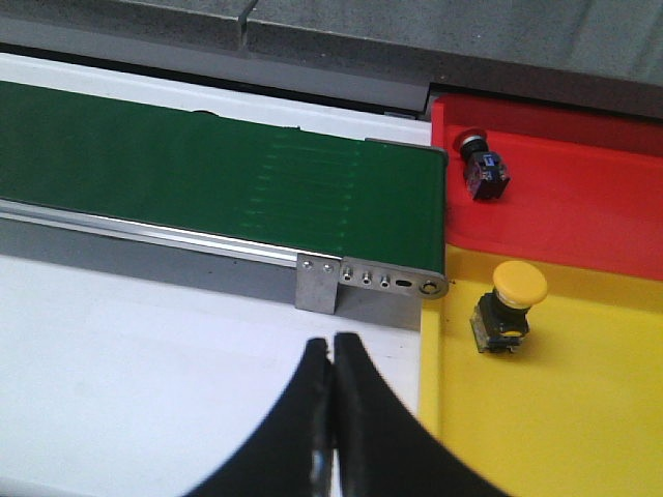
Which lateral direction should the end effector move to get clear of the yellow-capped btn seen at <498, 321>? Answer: left
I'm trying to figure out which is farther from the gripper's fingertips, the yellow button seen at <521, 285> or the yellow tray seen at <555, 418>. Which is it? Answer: the yellow tray
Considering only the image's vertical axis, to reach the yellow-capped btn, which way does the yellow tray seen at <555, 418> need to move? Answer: up
